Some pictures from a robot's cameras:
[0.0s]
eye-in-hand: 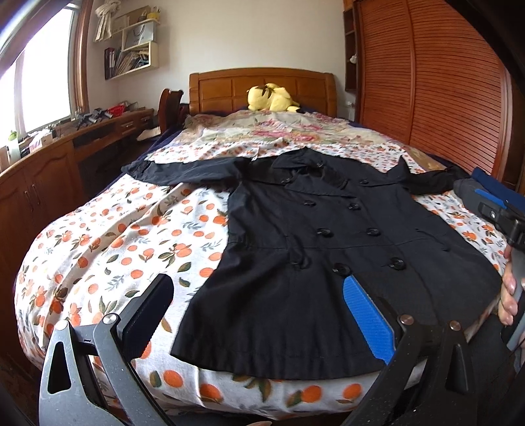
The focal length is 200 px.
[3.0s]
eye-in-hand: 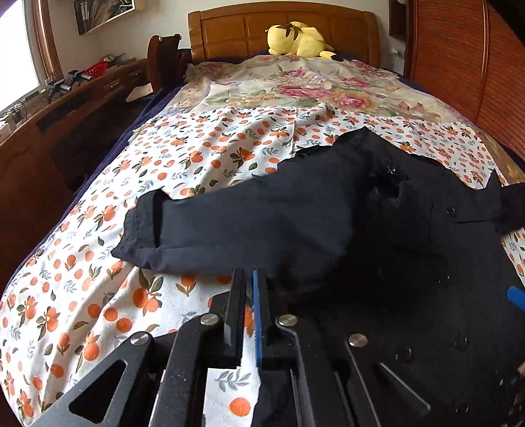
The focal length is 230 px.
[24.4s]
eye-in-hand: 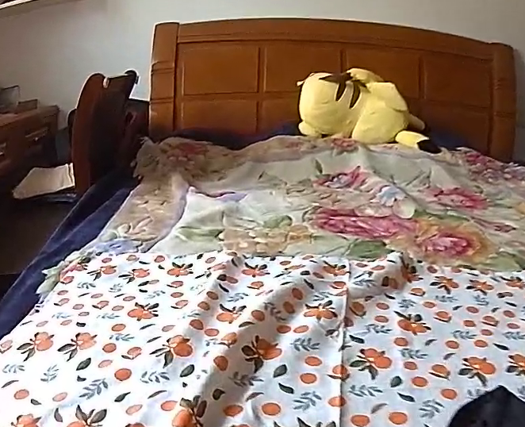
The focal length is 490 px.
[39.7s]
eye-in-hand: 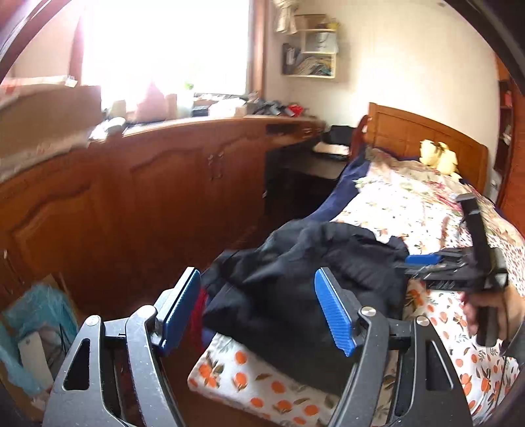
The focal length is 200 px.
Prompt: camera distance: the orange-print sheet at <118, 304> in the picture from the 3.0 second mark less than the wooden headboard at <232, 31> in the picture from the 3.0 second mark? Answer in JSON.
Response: {"result": true}

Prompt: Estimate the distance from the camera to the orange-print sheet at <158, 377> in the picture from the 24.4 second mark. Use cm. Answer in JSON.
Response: {"result_cm": 50}

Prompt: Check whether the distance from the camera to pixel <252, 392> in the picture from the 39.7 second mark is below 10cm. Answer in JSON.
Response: {"result": false}

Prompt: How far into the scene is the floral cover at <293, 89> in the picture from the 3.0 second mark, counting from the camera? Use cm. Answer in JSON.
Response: {"result_cm": 79}

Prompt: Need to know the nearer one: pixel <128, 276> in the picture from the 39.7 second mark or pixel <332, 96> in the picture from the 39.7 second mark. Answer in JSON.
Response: {"result": "pixel <128, 276> in the picture from the 39.7 second mark"}

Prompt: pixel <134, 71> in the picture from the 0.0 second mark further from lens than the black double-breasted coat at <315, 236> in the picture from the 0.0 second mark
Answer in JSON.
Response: {"result": true}

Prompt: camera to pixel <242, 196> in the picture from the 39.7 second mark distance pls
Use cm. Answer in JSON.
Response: {"result_cm": 100}

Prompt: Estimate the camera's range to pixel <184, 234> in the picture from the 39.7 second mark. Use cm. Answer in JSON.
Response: {"result_cm": 73}

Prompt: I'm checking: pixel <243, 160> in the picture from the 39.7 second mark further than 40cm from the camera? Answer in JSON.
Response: {"result": true}

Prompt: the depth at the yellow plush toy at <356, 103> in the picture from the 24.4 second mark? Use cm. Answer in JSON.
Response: {"result_cm": 155}

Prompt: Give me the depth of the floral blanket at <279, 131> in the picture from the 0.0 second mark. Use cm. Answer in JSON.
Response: {"result_cm": 103}

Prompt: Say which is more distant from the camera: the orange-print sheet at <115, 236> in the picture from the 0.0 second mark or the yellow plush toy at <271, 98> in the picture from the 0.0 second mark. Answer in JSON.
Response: {"result": "yellow plush toy"}

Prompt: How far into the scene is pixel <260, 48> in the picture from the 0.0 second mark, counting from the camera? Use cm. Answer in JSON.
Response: {"result_cm": 134}

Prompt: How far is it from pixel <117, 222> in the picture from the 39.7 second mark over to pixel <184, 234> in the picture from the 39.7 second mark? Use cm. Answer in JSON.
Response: {"result_cm": 29}

